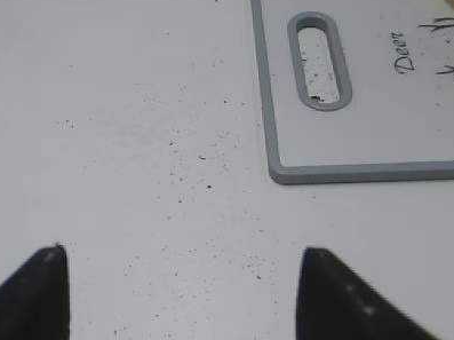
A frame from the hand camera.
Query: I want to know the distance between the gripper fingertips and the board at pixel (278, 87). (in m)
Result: About 0.334 m straight-line.
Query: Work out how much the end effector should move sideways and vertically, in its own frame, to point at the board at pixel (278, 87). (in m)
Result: Go 0.078 m right and 0.042 m down.
